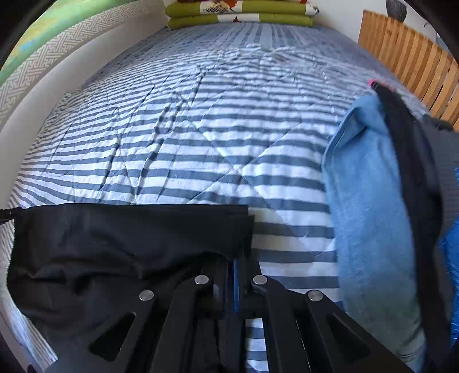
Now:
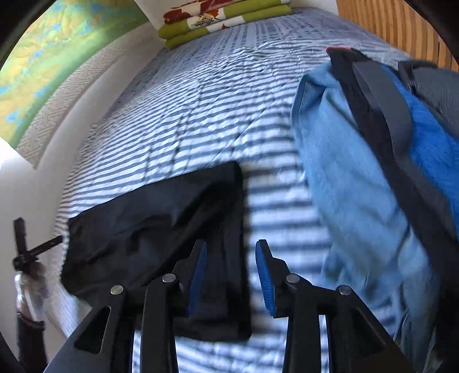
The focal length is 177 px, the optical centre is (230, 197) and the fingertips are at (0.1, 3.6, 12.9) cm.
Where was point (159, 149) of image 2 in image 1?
[129, 148]
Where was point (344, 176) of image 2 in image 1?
[381, 258]
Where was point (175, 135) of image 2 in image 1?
[154, 133]
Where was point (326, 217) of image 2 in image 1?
[349, 299]
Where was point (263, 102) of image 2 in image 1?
[286, 120]
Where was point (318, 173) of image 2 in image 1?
[355, 249]
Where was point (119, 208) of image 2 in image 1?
[67, 223]
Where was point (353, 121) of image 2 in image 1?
[399, 185]
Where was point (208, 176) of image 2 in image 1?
[205, 227]
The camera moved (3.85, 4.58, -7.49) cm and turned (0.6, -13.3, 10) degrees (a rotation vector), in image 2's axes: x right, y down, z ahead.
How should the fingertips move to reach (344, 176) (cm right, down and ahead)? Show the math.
In image 1: (381, 258)
Lens distortion: too large to triangulate
Estimated depth ~ 14.0 cm
Right of the camera ~ 10.7 cm
Down from the camera ~ -2.0 cm
From the fingertips = (right, down, depth) - fingertips = (10.7, -2.0, 14.0) - (0.1, 3.6, 12.9) = (10.6, -5.6, 1.1) cm
Between the fingers? no
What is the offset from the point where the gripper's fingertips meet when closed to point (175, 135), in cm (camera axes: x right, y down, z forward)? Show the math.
In image 1: (154, 133)
Lens distortion: too large to triangulate
Estimated depth ~ 29.4 cm
Right of the camera ~ -9.9 cm
Down from the camera ~ -11.2 cm
From the fingertips = (right, down, depth) - fingertips = (-9.9, -11.2, 29.4) - (0.1, 3.6, 12.9) = (-10.0, -14.8, 16.5) cm
Between the fingers? no
